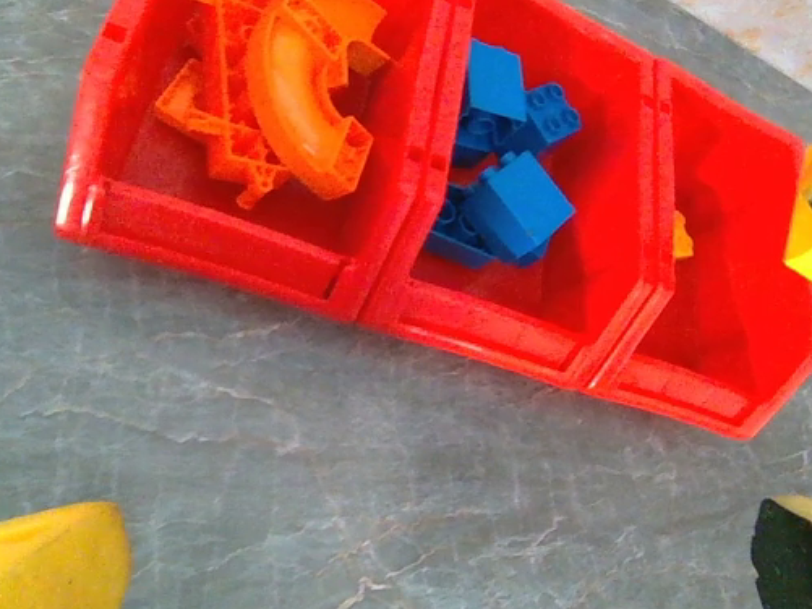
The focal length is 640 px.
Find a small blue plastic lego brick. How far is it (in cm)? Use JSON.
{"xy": [517, 206], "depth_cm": 29.5}
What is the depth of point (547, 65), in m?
0.346
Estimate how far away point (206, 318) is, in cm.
27.4
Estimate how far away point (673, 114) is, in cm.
36.8
